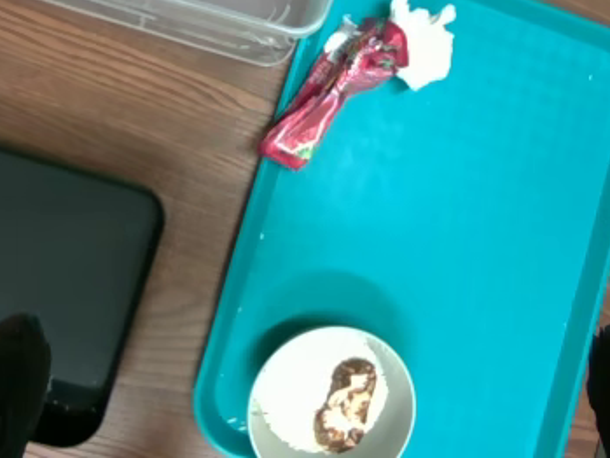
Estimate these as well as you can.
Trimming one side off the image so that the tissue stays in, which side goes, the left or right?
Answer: left
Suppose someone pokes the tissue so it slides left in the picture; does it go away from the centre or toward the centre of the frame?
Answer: toward the centre
